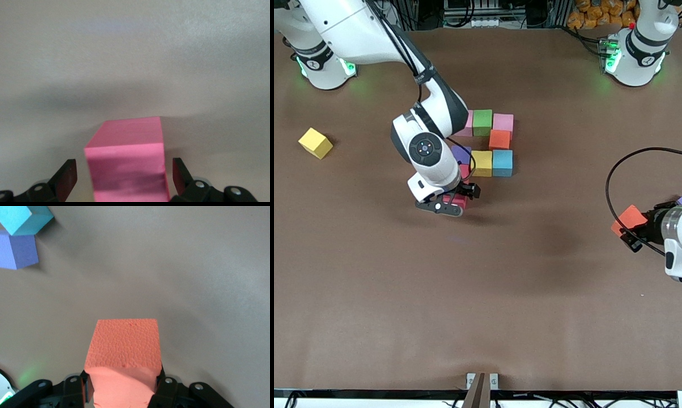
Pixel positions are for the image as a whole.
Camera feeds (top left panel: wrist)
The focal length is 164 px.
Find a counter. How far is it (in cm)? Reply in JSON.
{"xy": [135, 63], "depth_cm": 16.4}
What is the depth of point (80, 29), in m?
0.16
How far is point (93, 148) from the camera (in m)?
0.12
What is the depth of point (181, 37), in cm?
15.5
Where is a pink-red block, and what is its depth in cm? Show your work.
Location: (126, 162)
Opposite edges: (88, 167), (164, 158)
Apparent size = sqrt((164 - 88)**2 + (167 - 158)**2) = 77 px
Real size ~ 5.8 cm
Depth = focal length * real size / apparent size = 164 * 5.8 / 77 = 12.4 cm
